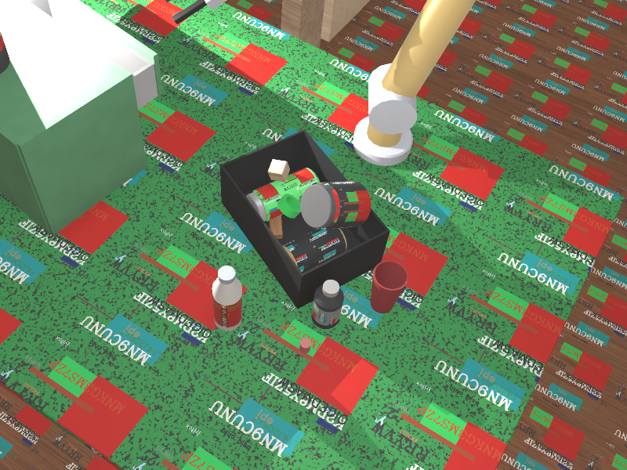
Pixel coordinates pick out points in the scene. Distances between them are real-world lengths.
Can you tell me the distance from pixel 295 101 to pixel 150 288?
0.597m

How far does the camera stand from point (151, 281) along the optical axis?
4.564 ft

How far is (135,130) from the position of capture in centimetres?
144.9

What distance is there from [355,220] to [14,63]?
2.294ft

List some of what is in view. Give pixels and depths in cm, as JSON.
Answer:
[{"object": "cup", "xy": [389, 280], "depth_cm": 137.7}, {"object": "block", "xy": [278, 170], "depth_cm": 142.7}]

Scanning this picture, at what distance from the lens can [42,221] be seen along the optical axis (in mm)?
1407

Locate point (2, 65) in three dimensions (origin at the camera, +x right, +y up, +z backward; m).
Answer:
(-0.568, 0.310, -1.308)

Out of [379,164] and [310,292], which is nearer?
[310,292]

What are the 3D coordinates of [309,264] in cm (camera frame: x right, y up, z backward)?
(-0.7, -5.7, -138.9)

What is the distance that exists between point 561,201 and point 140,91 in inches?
36.87

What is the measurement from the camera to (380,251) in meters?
1.407

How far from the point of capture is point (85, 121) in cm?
131.1

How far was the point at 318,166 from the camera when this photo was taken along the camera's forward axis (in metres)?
1.499

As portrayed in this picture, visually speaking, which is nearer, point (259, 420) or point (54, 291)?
point (259, 420)

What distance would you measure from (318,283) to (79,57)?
623mm

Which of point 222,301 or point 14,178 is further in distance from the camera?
point 14,178

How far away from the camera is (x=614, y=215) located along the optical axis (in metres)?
1.582

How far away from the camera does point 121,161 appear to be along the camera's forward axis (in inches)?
57.98
